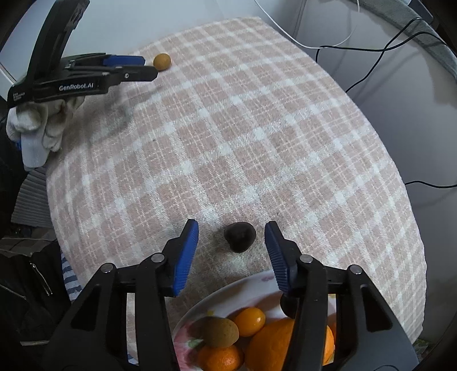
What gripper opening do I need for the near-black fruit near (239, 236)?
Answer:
24 mm
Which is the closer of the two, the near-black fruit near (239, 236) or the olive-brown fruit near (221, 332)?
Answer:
the olive-brown fruit
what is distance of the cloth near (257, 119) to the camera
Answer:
174 mm
